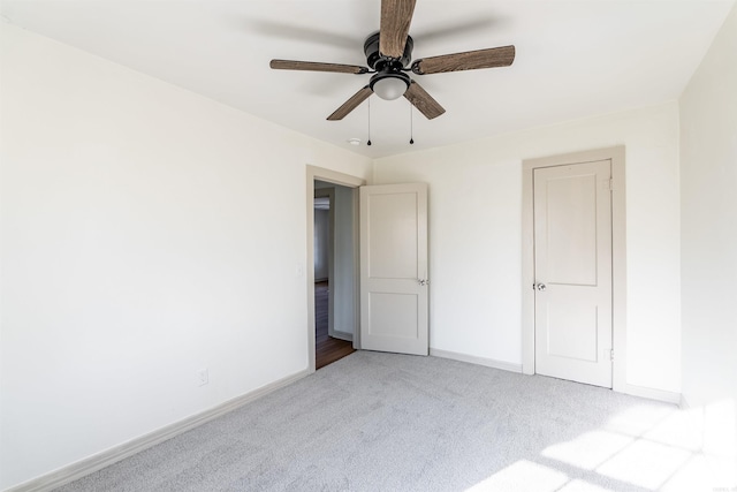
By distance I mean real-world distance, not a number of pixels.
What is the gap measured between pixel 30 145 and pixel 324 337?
377 cm

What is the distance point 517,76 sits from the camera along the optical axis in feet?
7.29

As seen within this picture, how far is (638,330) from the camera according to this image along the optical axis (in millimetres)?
2814

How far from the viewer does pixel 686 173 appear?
2436 millimetres

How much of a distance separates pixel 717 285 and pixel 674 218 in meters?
1.05

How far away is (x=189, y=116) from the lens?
2455 millimetres

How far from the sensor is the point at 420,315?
388cm

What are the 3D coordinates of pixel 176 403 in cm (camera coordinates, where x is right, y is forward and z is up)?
(-136, 236, -112)

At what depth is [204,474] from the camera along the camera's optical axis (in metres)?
1.93

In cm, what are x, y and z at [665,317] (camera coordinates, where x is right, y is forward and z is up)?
(240, 270, -58)

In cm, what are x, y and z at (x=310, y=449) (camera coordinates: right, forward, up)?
(-37, 214, -131)

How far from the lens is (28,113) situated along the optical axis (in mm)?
1752

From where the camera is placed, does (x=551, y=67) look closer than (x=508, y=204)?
Yes

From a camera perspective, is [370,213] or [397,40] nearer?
[397,40]

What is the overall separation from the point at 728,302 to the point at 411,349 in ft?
9.02

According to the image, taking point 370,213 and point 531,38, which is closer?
point 531,38

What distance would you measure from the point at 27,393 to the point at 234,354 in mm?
1208

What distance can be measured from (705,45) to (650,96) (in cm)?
73

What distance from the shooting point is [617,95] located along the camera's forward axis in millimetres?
2543

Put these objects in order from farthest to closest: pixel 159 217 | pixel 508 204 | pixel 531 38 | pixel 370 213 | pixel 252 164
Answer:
pixel 370 213 → pixel 508 204 → pixel 252 164 → pixel 159 217 → pixel 531 38

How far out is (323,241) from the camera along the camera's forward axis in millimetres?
11211

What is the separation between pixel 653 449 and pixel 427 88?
278cm

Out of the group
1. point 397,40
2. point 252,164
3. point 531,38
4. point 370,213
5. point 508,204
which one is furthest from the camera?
point 370,213
